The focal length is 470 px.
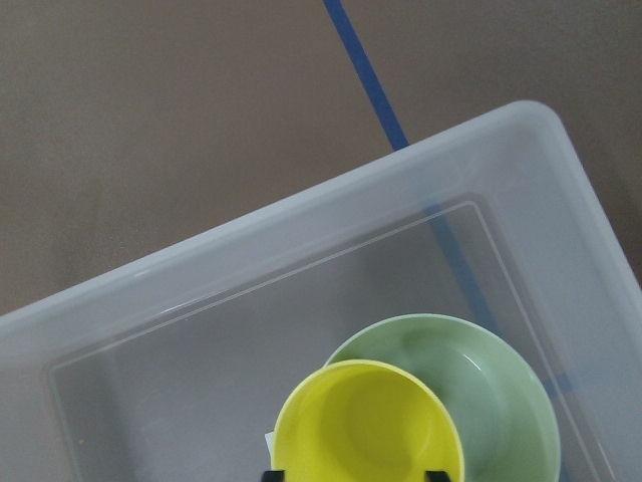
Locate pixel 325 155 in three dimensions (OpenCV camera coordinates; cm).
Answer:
(0.3, -5.6, 29.6)

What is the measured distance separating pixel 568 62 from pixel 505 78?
38 millimetres

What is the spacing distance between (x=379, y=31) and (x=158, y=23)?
154 millimetres

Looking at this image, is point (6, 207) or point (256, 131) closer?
point (256, 131)

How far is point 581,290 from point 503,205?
0.255 feet

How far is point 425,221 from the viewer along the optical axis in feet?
0.918

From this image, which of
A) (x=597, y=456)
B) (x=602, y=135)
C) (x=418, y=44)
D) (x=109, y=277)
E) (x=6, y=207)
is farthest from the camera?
(x=6, y=207)

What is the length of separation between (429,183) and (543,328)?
0.341ft

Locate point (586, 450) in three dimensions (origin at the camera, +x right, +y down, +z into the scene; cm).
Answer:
(14.4, 11.2, 25.2)

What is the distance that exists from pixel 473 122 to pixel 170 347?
0.220 m

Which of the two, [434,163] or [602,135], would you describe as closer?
[434,163]

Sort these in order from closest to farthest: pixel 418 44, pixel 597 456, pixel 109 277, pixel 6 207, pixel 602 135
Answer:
pixel 109 277
pixel 597 456
pixel 602 135
pixel 418 44
pixel 6 207

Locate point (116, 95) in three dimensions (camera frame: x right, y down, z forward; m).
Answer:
(-0.142, -0.102, 0.322)

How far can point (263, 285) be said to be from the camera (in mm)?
289

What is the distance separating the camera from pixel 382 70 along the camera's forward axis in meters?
0.296

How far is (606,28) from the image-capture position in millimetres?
279

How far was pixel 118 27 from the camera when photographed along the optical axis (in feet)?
1.079

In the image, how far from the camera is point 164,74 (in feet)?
1.047

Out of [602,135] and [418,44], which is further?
[418,44]

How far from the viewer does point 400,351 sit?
270mm

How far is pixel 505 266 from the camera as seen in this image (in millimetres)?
270

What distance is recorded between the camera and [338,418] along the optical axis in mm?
256

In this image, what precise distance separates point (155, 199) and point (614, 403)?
28.1 centimetres
